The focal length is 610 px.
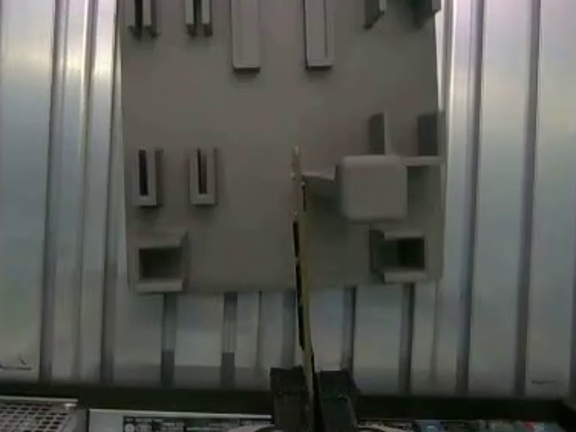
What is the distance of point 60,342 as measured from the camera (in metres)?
0.40

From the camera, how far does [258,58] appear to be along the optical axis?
1.241 feet

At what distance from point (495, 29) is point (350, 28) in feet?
0.33

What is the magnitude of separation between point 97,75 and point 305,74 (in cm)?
13.7

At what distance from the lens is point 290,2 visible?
1.264 feet

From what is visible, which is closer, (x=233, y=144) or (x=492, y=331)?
(x=233, y=144)

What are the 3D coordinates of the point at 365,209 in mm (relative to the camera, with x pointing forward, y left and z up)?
(260, -33, 3)

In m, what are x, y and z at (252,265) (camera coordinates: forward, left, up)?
(0.398, 0.024, -0.032)

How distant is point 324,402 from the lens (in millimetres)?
142

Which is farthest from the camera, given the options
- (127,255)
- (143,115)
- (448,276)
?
(448,276)

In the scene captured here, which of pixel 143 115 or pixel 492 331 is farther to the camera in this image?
pixel 492 331

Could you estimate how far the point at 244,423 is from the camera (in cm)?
39.3

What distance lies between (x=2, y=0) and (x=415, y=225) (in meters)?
0.31

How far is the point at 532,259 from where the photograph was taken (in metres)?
0.42

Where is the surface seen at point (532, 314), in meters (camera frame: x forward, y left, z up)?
(0.419, -0.165, -0.066)

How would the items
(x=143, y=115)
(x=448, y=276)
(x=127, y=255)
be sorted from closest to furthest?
(x=127, y=255) < (x=143, y=115) < (x=448, y=276)

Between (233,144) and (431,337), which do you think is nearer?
(233,144)

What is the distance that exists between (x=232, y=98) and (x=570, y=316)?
0.27 m

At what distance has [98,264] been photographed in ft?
1.30

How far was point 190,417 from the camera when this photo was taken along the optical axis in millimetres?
393

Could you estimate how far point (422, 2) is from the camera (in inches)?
14.85

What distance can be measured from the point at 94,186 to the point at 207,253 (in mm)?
87

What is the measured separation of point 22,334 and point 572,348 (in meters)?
0.37
